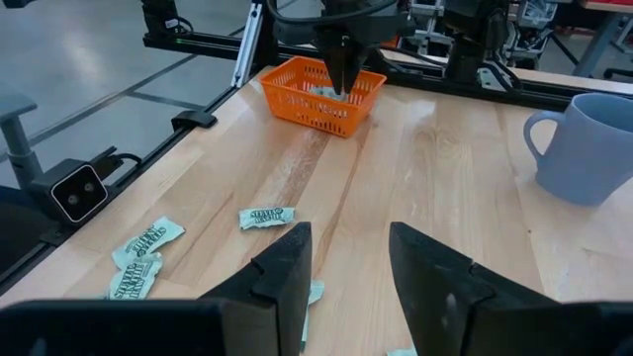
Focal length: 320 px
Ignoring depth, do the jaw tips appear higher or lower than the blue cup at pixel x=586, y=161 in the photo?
lower
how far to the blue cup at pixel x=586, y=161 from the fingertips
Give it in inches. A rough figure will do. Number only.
13
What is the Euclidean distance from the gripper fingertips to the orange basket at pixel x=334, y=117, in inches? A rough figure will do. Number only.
13
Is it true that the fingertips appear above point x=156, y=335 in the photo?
yes
